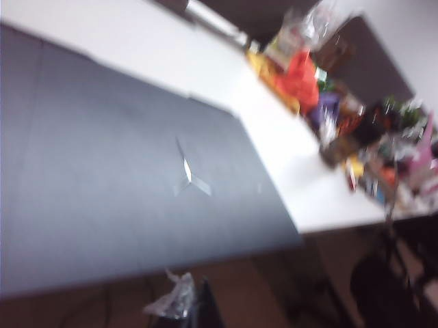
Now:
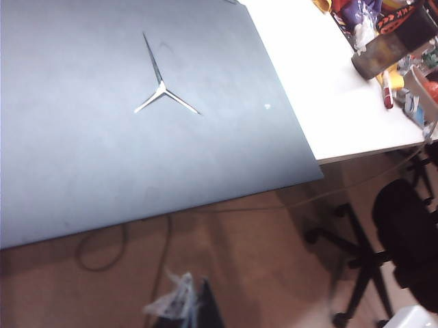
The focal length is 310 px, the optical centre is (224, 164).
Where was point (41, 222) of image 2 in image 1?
[129, 262]
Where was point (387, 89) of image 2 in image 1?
[349, 176]
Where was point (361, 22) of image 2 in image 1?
[324, 125]
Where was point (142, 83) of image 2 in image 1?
[178, 172]
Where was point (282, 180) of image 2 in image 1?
[273, 245]
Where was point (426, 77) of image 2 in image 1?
[381, 168]
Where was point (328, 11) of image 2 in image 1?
[297, 116]
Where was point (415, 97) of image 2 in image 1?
[374, 183]
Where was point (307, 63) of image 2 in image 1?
[285, 154]
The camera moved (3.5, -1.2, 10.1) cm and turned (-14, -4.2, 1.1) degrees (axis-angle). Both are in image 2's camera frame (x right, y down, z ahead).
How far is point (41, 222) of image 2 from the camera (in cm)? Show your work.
Match in image 1: (129, 262)
Lens distortion: small
Without the rotation = (129, 262) rotated by (14, 4.2, -1.1) degrees = (158, 184)
Parallax in x = 158 - 41 = 117 px
Pixels from centre = 158 - 224 = -66 px
Depth = (focal length * move right - pixels from centre * move ahead) / parallax = (310 * 3.5 - (-66) * 10.1) / 117 = (1085 - (-666.6)) / 117 = 1751.6 / 117 = 15.0 cm
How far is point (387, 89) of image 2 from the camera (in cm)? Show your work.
Match in image 1: (349, 176)
Lens distortion: small
Without the rotation = (349, 176) rotated by (14, 4.2, -1.1) degrees = (379, 96)
Parallax in x = 379 - 387 = -8 px, too small to triangulate
Depth by eye ~ 73.0 cm
